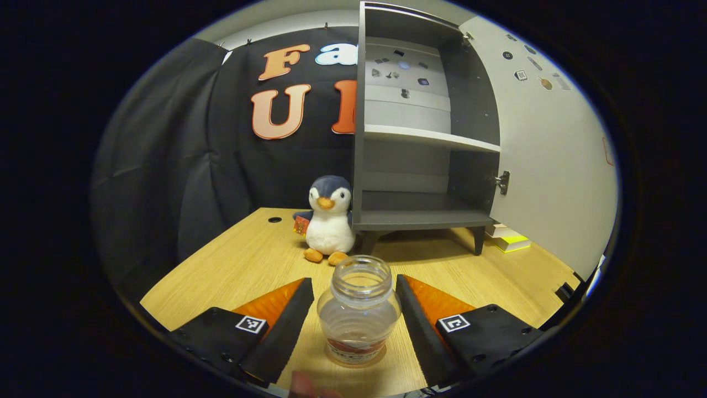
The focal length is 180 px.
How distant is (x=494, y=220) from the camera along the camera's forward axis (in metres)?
0.33

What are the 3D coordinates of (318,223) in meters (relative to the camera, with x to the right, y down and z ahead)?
(-0.079, 0.062, 0.413)

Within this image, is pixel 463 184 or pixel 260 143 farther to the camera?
pixel 260 143

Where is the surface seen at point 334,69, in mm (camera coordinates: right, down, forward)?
(-88, -736, 645)

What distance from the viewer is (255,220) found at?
62.3cm

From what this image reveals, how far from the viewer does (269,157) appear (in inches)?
29.49

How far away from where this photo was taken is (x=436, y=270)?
0.36 meters

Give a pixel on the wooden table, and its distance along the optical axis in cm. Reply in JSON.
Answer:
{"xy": [238, 265], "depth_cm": 34.7}

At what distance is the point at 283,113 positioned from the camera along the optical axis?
0.70 m

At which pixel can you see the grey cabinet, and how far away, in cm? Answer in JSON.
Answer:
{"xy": [420, 219], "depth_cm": 35.9}

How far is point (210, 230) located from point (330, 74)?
1090 mm

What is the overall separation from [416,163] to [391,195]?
16.2 cm

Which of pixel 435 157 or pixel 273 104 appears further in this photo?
pixel 273 104

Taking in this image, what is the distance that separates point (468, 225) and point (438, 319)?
0.35m

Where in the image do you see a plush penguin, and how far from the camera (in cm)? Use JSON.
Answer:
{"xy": [329, 221], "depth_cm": 40.6}

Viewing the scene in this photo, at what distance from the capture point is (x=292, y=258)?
41.3 cm

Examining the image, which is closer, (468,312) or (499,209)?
(468,312)

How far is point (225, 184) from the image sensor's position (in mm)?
752

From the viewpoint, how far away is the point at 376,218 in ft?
1.19

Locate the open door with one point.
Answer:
(552, 166)

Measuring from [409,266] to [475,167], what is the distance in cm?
36.9
